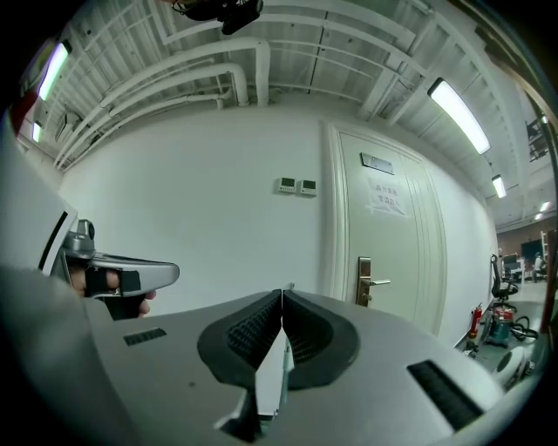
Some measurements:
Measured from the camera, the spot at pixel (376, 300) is 59 cm away.
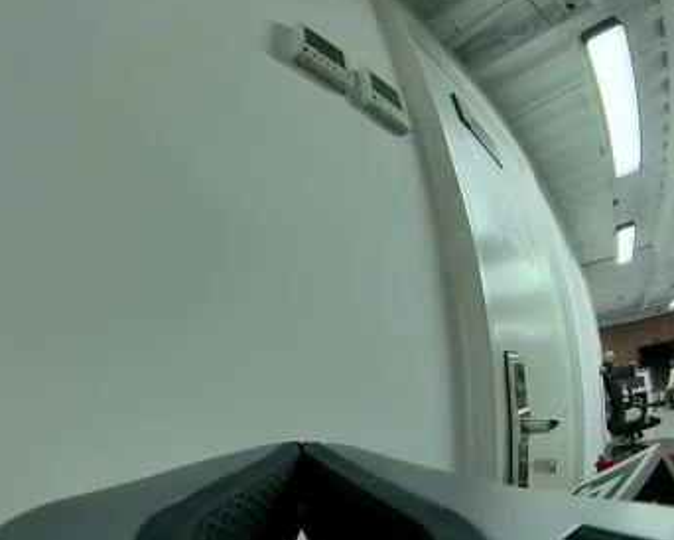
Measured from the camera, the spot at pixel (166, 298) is 15 cm away.
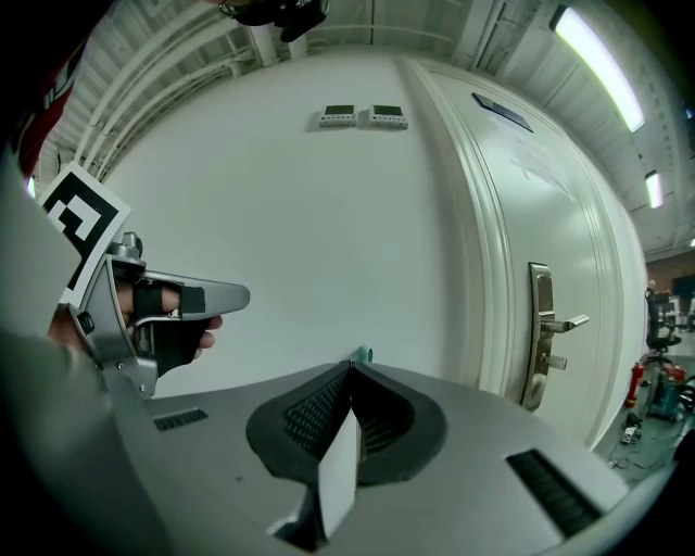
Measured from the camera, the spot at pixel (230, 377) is 22 cm away.
